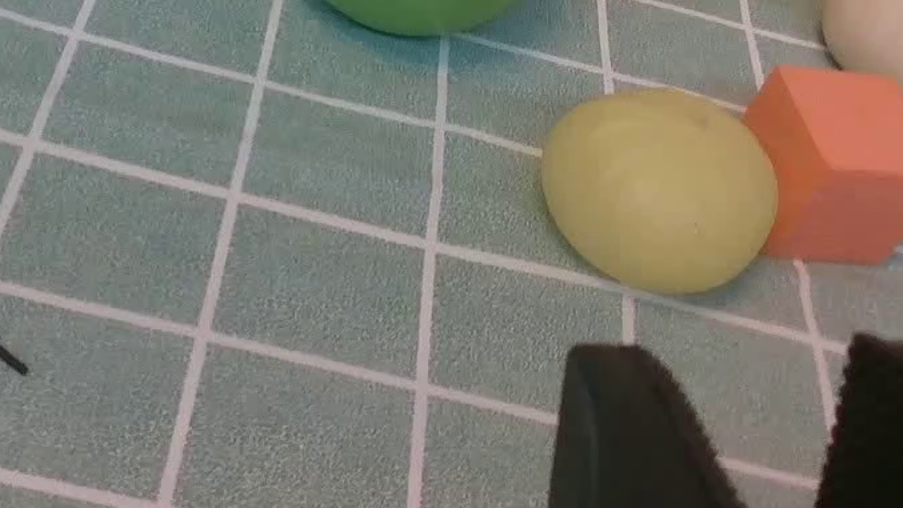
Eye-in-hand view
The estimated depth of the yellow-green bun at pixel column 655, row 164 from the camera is 27.9 centimetres.
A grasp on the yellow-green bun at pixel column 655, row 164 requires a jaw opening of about 5.4 centimetres.
